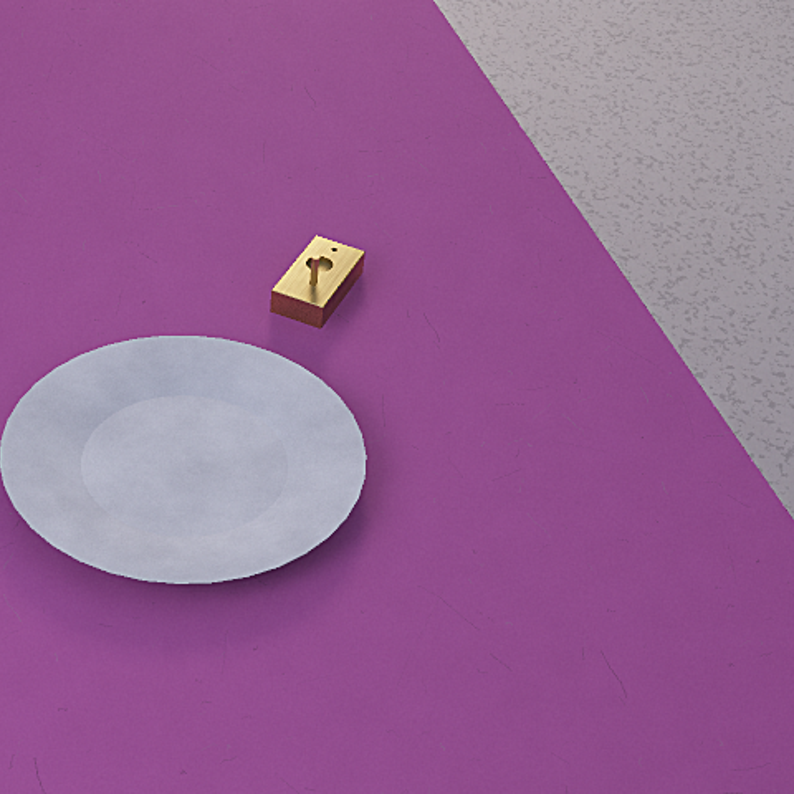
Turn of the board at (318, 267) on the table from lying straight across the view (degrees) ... 68
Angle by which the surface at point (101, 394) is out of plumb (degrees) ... 72
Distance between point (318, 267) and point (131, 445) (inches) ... 7
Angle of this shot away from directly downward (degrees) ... 50
